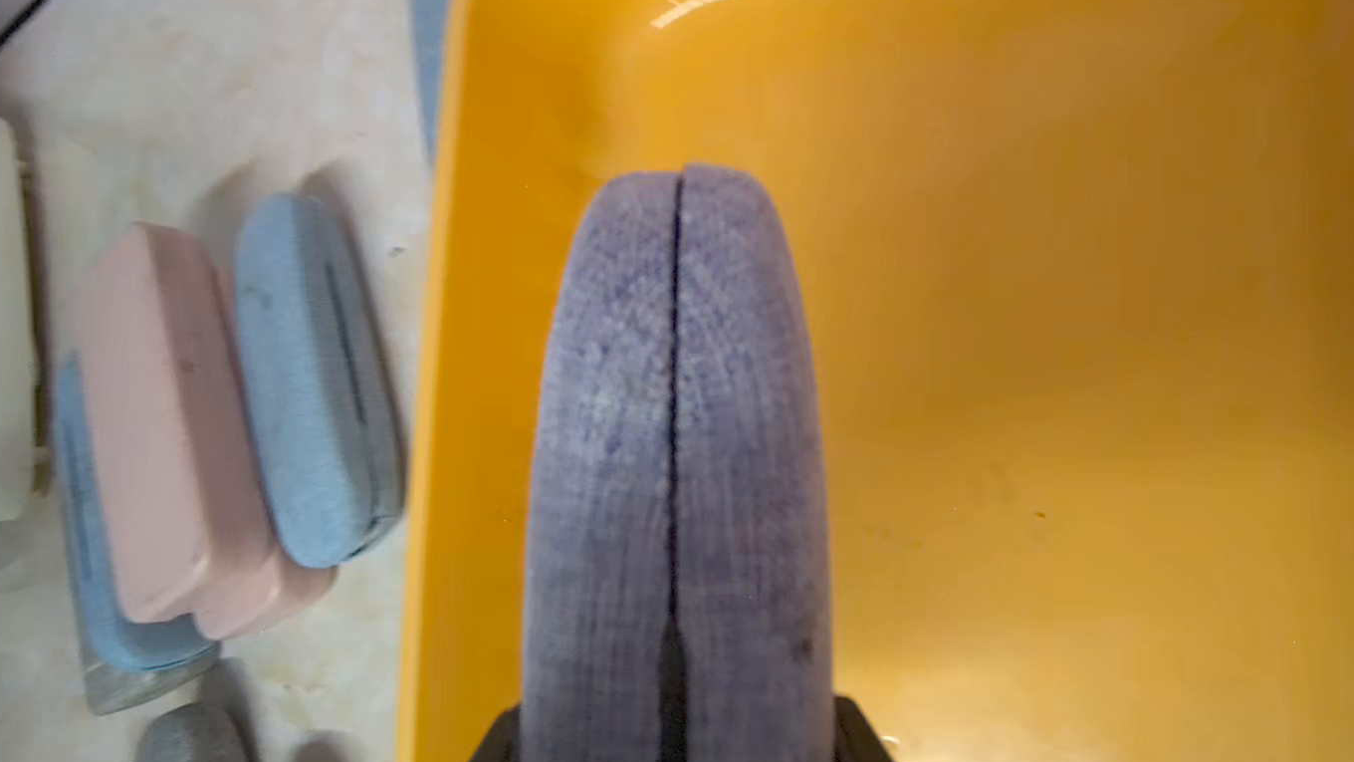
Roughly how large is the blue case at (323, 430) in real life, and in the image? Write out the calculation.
Physical size ≈ 15.5 cm
Edges: (273, 198), (351, 556)
Apparent size = √((351 - 273)² + (556 - 198)²) = 366 px
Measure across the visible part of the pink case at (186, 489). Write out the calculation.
Physical size ≈ 17.7 cm
Edges: (100, 260), (241, 632)
Apparent size = √((241 - 100)² + (632 - 260)²) = 398 px
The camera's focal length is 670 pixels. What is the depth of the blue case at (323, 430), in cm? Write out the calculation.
Distance = focal length · physical size / apparent size = 670 · 15.5 / 366 = 28.4 cm
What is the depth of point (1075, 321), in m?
0.181
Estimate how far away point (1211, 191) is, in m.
0.169
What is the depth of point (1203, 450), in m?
0.166
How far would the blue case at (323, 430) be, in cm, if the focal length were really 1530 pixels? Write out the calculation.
Distance = focal length · physical size / apparent size = 1530 · 15.5 / 366 = 64.8 cm
